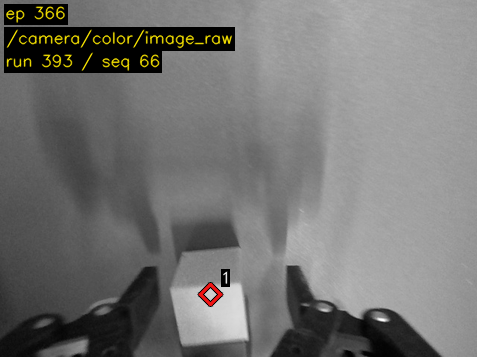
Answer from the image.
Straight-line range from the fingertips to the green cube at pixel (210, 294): 39 mm.
